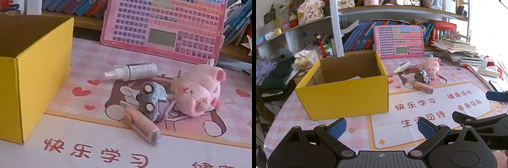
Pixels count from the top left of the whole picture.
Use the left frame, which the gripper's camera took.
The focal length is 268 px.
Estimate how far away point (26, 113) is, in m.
0.32
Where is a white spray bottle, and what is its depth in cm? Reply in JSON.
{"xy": [132, 71], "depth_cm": 51.8}
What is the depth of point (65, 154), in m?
0.33
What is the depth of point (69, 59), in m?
0.48
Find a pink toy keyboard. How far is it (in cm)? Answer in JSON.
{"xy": [164, 14], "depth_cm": 68.1}
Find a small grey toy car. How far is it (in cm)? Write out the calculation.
Position in the image: (151, 98)
Edge pixels: (144, 115), (157, 83)
Span in the image = sqrt((157 - 144)^2 + (115 - 83)^2) = 35 px
Real span ≈ 5.3 cm
Depth = focal length * real span / span in the image = 268 * 5.3 / 35 = 40.6 cm
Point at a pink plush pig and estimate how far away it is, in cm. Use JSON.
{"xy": [198, 90], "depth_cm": 43.4}
